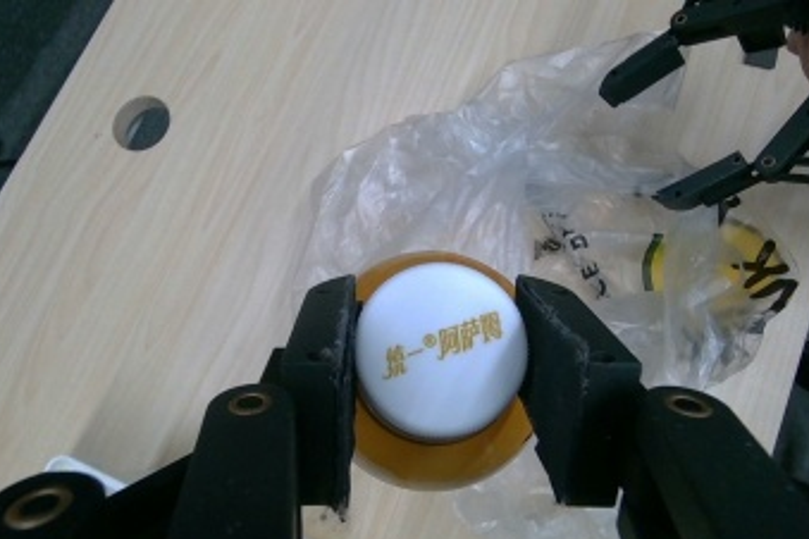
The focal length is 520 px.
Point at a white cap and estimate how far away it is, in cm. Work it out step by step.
Location: (442, 347)
Edges: (441, 263), (441, 440)
Apparent size = 440 - 263 = 177 px
Physical size ~ 3.1 cm
Depth = focal length * physical size / apparent size = 520 * 3.1 / 177 = 9.1 cm
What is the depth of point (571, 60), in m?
0.361
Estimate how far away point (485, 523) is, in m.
0.337
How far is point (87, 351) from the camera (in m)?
0.387
